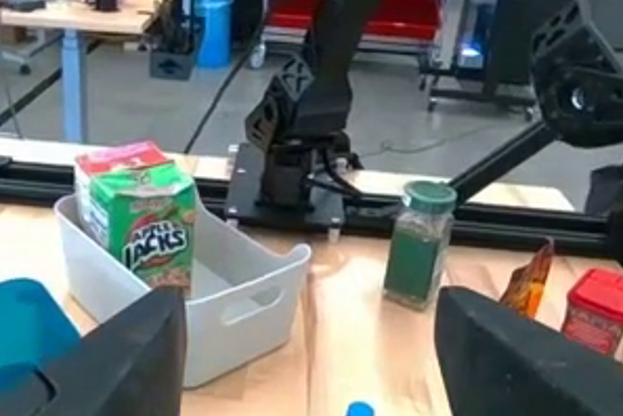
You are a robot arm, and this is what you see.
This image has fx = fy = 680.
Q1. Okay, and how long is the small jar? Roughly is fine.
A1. roughly 0.11 metres

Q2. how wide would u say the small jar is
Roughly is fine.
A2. roughly 0.04 metres

